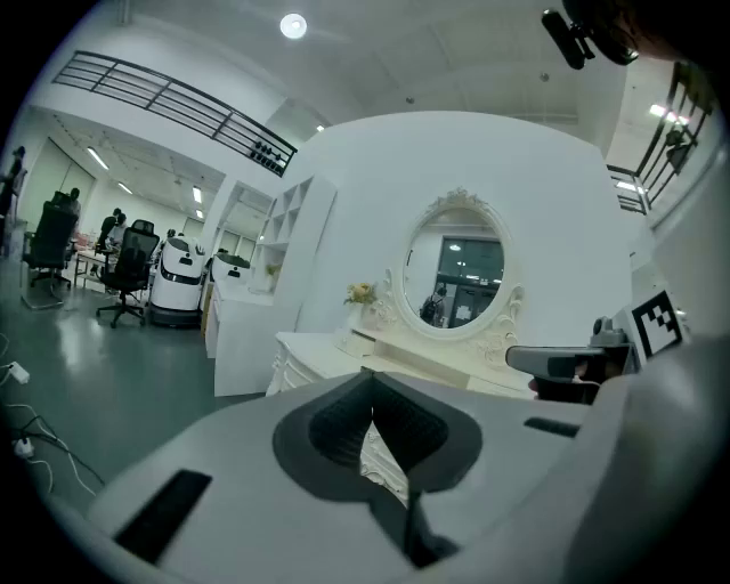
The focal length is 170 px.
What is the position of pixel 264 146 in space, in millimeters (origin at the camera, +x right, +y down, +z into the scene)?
(-2002, -2797, 2478)

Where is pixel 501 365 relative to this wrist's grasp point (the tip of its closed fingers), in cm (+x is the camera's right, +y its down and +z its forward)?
(46.5, 21.5, 37.6)

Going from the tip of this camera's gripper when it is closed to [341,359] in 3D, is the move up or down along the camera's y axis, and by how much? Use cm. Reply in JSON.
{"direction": "down", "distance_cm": 19.5}

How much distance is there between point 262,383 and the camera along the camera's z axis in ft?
3.82

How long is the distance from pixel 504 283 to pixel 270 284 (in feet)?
6.05

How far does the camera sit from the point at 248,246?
444.0 centimetres

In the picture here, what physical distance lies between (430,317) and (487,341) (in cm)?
25.6

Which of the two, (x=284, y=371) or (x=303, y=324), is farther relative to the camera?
(x=303, y=324)

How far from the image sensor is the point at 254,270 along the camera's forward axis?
1.62 m

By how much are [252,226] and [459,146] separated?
505.4 cm

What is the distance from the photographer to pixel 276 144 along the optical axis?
2.69 metres

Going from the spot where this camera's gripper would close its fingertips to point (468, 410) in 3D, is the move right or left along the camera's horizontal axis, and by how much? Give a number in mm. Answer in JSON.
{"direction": "right", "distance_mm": 32}

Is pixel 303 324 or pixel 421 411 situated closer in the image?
pixel 421 411

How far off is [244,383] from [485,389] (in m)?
1.49

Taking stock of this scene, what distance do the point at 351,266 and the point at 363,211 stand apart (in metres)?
0.41

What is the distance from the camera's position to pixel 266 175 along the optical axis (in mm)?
2584

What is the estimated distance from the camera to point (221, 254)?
189.5 cm

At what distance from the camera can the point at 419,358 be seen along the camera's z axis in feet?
2.14

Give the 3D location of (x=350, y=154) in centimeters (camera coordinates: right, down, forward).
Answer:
(-16.3, -137.8, 148.5)

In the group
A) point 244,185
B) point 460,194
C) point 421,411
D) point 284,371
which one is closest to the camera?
point 421,411

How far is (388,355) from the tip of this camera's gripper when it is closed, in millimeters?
668

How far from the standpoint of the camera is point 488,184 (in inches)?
24.97

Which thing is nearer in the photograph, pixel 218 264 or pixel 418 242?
pixel 418 242

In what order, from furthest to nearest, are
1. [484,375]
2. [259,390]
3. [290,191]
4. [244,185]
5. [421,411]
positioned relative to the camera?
[244,185]
[290,191]
[259,390]
[484,375]
[421,411]

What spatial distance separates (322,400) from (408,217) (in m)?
0.98

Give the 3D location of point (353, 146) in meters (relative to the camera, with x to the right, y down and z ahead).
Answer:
(-0.145, -1.520, 1.513)

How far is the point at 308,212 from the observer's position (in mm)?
1278
